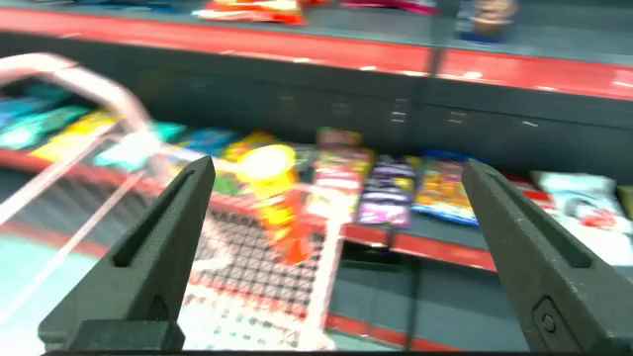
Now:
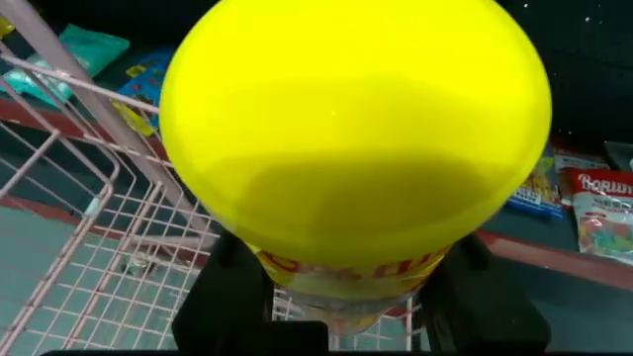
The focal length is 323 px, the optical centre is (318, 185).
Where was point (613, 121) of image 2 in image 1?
[537, 156]
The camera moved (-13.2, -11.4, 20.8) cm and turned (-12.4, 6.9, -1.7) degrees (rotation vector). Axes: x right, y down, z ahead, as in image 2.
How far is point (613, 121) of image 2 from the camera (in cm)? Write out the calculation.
Match in image 1: (537, 156)
Lens distortion: small
Without the rotation = (537, 156) rotated by (12.4, -6.9, 1.7) degrees = (493, 94)
Disparity in x = 493 - 613 = -120 px
Pixels from centre = 493 - 318 = 175 px
Depth = (focal length · move right - pixels from centre · move ahead) / disparity = (323 · (-13.2) - 175 · 20.8) / (-120) = (-4263.6 - 3640) / (-120) = -7903.6 / (-120) = 65.9 cm
